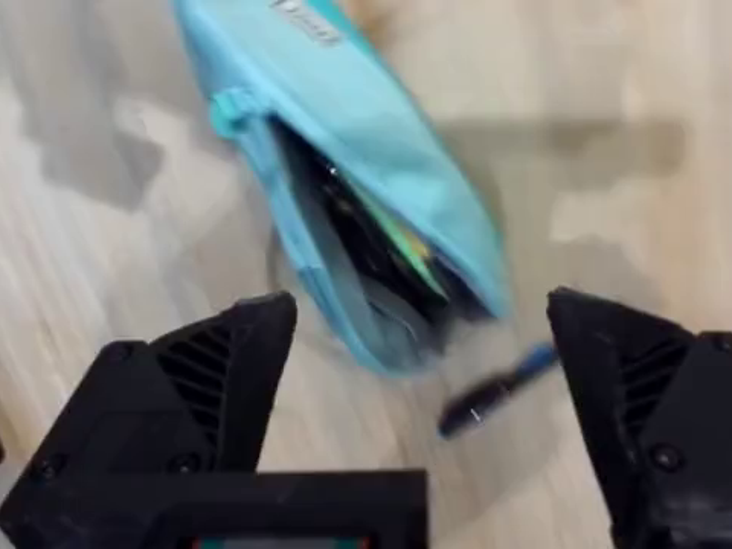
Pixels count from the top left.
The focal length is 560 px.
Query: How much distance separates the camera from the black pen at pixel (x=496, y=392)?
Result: 35.2 cm
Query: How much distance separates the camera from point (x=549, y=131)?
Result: 30.9 cm
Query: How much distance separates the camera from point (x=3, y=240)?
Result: 37.8 cm
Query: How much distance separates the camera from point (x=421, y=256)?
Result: 29.5 cm
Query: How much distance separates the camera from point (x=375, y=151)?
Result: 24.6 cm
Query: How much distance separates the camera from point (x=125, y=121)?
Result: 34.5 cm
